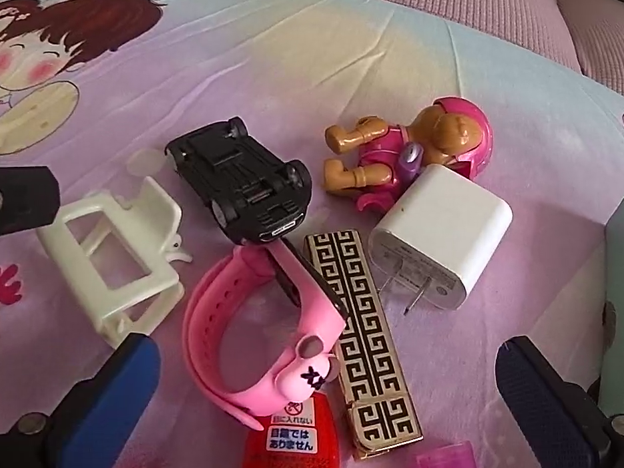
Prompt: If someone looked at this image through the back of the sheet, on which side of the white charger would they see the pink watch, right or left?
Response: Right.

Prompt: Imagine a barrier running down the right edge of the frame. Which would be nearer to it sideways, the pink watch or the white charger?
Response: The white charger.

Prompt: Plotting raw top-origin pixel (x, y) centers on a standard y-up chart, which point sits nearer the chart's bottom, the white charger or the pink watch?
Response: The white charger.

